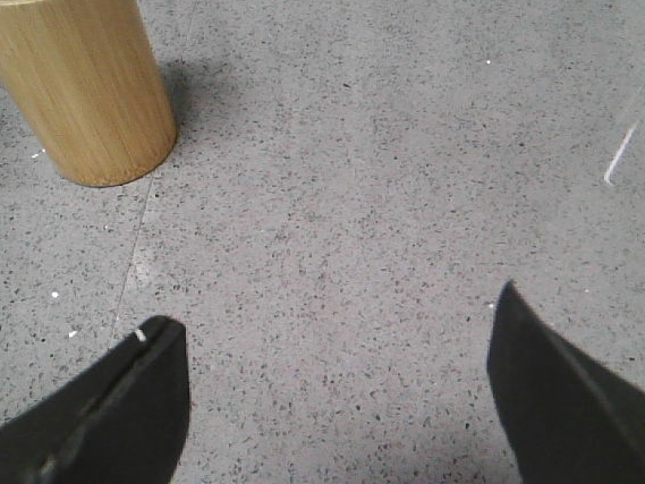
Tell me whether the jaws would still fall short of the bamboo holder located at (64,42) once pushed 20 in along their axis. no
Relative to my fingertips, how far to the side is the bamboo holder? (Unit: inches) Use a full sentence. Laterally, the bamboo holder lies away from the gripper tips by 5 in to the left.
In the end effector's frame, what's the up/down move from the current aim to the bamboo holder? (Unit: inches) Use a full sentence. In the wrist view, the vertical jog that puts the tool tip in line with the bamboo holder is 2 in up.
